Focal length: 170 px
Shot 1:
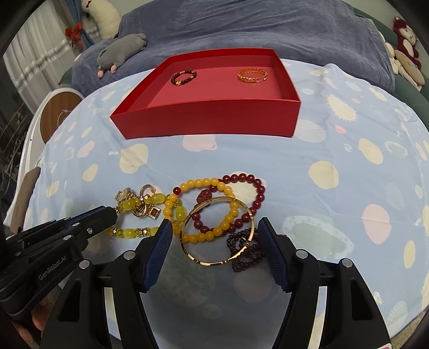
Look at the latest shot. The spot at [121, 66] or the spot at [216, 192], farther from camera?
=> spot at [121, 66]
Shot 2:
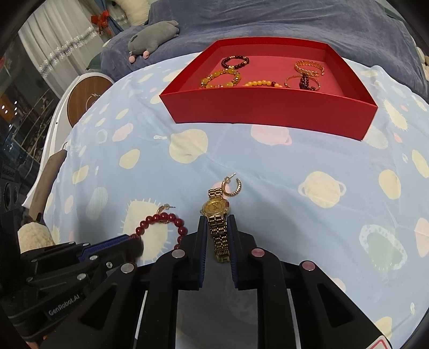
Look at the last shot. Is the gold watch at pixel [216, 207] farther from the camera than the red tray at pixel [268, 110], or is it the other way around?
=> red tray
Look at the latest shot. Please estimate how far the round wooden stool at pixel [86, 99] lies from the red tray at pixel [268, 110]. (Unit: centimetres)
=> 117.4
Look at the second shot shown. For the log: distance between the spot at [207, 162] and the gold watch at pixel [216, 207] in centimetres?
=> 5.4
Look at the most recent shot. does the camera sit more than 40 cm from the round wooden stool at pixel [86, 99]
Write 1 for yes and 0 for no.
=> 1
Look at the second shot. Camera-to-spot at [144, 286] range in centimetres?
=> 6.2
